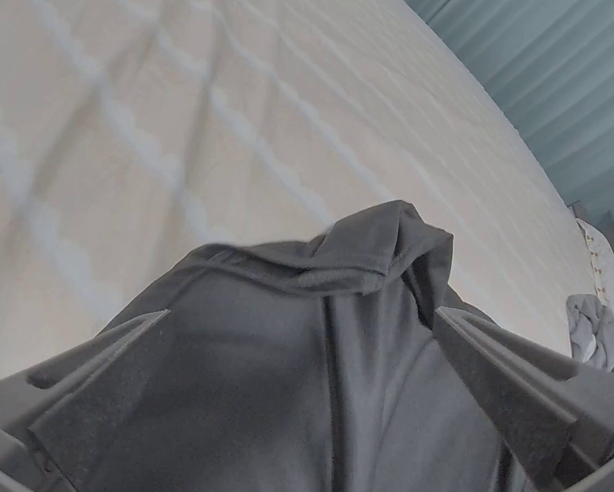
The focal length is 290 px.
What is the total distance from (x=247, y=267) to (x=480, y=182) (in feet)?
1.426

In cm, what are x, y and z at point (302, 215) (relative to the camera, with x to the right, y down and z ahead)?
(-0.3, -2.2, 20.5)

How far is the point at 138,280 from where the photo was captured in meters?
0.134

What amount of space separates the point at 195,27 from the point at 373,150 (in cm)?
21.6

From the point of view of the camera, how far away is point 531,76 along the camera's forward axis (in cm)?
95.5

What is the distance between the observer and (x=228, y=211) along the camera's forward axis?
17.3cm

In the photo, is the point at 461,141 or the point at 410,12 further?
the point at 410,12

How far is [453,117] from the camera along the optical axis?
483mm

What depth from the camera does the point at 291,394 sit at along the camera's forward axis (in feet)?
0.527

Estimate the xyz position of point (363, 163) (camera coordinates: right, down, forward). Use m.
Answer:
(0.056, -0.079, 0.265)

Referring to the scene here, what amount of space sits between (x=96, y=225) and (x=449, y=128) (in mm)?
518

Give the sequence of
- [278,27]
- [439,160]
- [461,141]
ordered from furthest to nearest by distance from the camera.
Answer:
[461,141] > [439,160] > [278,27]

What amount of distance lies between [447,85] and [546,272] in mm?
482

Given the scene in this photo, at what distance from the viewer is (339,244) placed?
0.205 metres

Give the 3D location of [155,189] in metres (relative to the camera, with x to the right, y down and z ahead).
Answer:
(-0.087, -0.030, 0.150)

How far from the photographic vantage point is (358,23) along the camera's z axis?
0.424 meters

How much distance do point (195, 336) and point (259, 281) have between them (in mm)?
49

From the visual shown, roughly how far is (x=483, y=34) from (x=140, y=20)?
4.742 ft

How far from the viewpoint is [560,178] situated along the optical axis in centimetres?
118.7

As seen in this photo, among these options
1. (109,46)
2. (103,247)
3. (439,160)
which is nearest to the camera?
(103,247)

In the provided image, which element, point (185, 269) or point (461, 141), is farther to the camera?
point (461, 141)

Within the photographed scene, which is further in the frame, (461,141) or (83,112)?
(461,141)

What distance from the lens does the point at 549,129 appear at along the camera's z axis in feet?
3.481
